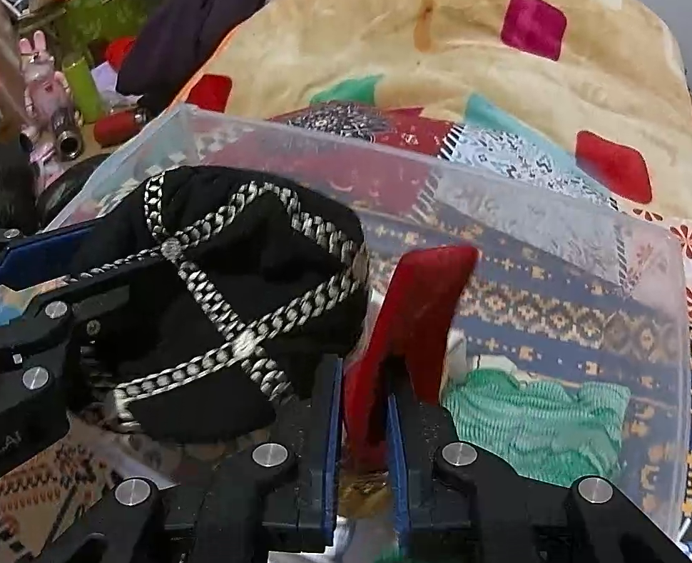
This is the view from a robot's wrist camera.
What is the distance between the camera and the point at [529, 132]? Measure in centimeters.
38.0 cm
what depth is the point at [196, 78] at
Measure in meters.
0.584 m
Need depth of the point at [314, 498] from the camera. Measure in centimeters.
7.1 cm
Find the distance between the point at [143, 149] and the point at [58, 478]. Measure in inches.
6.7 in
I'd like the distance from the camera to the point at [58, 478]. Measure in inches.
6.6 in
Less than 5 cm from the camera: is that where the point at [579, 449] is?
nope
